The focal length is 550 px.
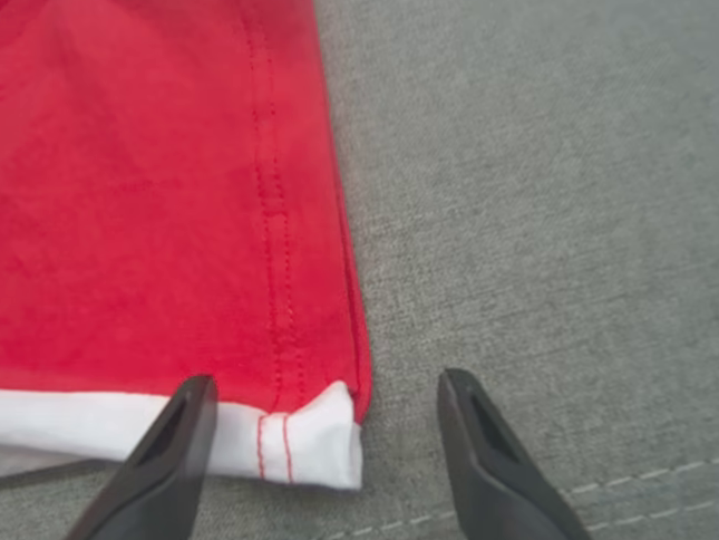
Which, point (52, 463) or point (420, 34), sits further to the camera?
point (420, 34)

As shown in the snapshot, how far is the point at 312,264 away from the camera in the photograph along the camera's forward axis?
124mm

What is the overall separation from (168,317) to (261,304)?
0.023 meters

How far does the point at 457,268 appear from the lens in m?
0.118

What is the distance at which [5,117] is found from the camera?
16.2 centimetres

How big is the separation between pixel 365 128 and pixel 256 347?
0.190ft

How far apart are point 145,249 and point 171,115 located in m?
0.038

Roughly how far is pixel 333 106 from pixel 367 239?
0.128ft

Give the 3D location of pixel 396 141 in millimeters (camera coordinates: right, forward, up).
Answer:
(8, 132, 29)

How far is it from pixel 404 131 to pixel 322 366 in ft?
0.190

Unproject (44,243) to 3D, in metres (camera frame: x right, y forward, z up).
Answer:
(-0.083, 0.140, 0.007)

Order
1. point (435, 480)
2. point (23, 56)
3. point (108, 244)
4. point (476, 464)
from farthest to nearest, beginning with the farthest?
point (23, 56), point (108, 244), point (435, 480), point (476, 464)

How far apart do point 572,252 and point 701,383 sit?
34mm

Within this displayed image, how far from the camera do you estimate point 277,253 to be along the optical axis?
0.127 metres

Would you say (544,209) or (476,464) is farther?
(544,209)

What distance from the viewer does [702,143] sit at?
11.8 centimetres

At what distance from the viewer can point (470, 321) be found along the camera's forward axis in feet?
0.371

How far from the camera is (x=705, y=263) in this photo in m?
0.110

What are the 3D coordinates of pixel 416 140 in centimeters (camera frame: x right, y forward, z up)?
(1.3, 13.1, 2.9)

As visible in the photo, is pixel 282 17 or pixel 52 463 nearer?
pixel 52 463

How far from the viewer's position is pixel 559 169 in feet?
0.400

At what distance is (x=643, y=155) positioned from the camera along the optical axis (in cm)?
11.9

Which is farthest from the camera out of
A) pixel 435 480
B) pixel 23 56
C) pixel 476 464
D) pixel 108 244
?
pixel 23 56
